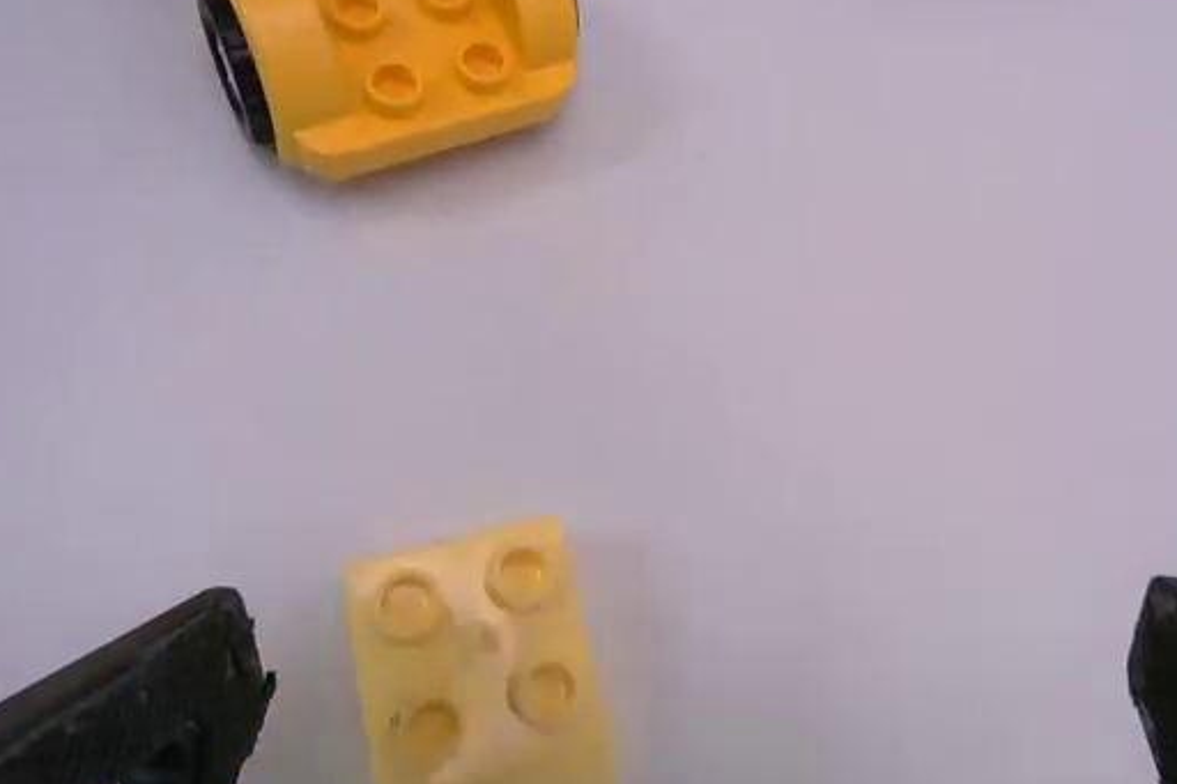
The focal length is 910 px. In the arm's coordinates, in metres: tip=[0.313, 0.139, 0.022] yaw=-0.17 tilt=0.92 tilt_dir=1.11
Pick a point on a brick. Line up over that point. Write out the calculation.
Brick: at (493, 773)
Going straight down, the gripper lands at: (598, 654)
Error right in the image ~ -0.014 m
Error up in the image ~ -0.016 m
Image right, in the arm's axes = (cos(yaw), sin(yaw)) = (cos(-0.17), sin(-0.17)) = (0.986, -0.169)
Image up, in the arm's axes = (-sin(yaw), cos(yaw)) = (0.169, 0.986)
Move = error right * image right + error up * image up = -0.014 * (0.986, -0.169) + (-0.016) * (0.169, 0.986) = (-0.017, -0.013) m
Goal = tip + move = (0.313, 0.139) + (-0.017, -0.013) = (0.296, 0.126) m
Distance to move = sqrt((-0.017)**2 + (-0.013)**2) = 0.021 m
Lined up to begin with (within 0.02 m)? 0.021 >= 0.02, so no
